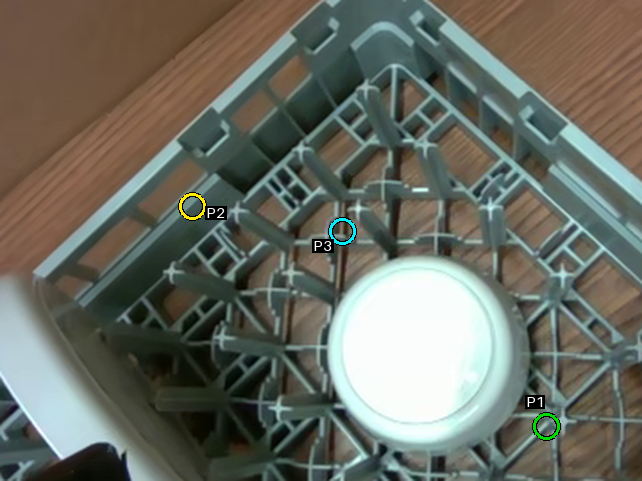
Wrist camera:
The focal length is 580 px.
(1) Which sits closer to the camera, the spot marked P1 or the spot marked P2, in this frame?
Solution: The spot marked P1 is closer to the camera.
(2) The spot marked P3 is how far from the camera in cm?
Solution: Depth: 41.5 centimeters.
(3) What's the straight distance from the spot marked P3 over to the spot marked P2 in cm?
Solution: About 10.2 centimeters.
